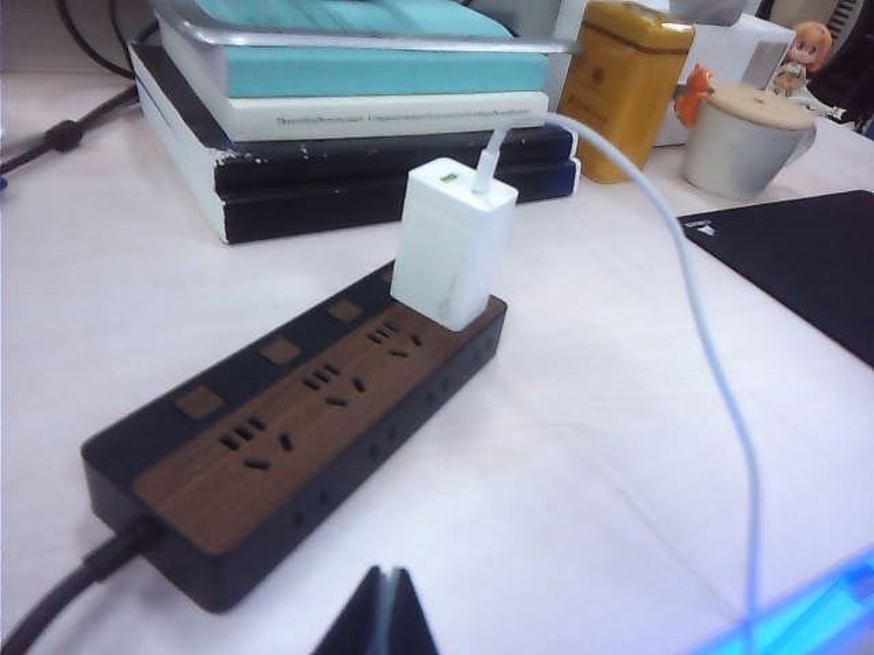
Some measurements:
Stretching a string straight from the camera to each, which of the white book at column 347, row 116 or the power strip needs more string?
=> the white book
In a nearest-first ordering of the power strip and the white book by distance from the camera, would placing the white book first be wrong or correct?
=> wrong
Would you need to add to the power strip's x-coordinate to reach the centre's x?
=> yes
